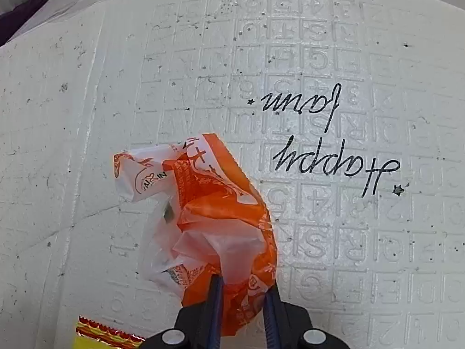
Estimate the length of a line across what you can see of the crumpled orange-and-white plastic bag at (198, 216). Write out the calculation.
Actual span ≈ 9.4 cm
Endpoints: (177, 144), (234, 334)
Apparent span = √((234 − 177)² + (334 − 144)²) = 198 px
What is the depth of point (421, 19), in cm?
15.8
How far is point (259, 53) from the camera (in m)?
0.187
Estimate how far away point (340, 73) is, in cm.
17.5
